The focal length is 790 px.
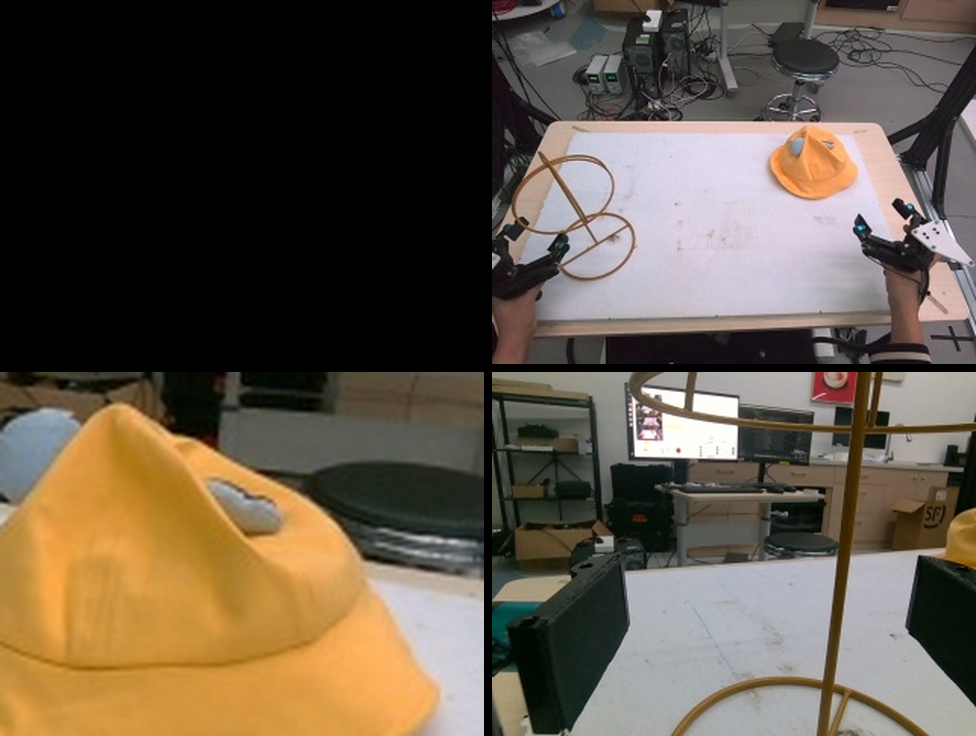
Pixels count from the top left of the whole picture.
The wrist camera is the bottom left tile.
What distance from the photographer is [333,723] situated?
0.29 m

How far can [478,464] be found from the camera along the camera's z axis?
1.95m

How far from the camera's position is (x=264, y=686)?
0.949 ft

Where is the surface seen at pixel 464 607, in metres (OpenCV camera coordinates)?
(0.110, 0.026, 0.452)

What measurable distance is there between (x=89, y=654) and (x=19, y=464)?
0.09m

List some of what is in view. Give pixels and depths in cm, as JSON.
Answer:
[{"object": "hat", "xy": [158, 610], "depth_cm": 29.2}]

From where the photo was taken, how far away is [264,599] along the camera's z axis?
290 millimetres

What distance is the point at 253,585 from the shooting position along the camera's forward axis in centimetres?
29.0

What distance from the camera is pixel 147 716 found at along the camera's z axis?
0.908 feet

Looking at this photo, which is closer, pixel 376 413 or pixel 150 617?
pixel 150 617

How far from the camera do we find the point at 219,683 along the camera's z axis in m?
0.29

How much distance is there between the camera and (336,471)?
1.26m

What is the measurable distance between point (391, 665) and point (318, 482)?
0.89 m

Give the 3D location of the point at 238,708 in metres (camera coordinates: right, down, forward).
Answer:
(-0.003, 0.053, 0.284)

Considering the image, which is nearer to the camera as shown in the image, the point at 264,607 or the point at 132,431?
the point at 264,607

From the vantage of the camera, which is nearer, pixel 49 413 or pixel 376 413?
pixel 49 413

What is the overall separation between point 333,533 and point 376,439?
1622 mm

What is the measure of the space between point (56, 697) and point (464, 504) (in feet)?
3.17
